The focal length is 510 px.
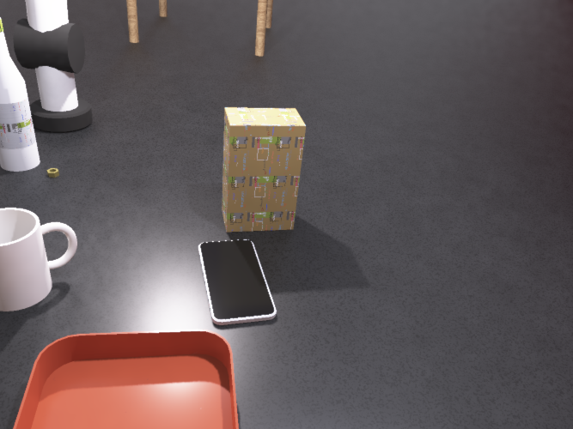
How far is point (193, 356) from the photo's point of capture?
54.1cm

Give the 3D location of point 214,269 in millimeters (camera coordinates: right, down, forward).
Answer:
(-93, 72, 660)

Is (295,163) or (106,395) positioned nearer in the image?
(106,395)

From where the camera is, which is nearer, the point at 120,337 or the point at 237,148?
the point at 120,337

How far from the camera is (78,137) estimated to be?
38.18 inches

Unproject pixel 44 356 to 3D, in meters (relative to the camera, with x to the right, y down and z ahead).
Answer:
(-0.233, 0.136, 0.487)

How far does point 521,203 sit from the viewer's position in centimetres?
91.4

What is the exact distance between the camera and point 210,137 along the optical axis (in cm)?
102.7

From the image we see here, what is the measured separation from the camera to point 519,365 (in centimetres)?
57.8

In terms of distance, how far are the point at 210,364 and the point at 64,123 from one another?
64.2 centimetres

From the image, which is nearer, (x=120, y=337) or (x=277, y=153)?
(x=120, y=337)

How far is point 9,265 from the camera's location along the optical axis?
54.6 cm

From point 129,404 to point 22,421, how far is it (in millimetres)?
91

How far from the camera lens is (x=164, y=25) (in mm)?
1772

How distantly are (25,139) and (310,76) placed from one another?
0.822 metres

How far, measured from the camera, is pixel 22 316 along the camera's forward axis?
0.571 meters

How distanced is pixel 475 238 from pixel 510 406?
322mm
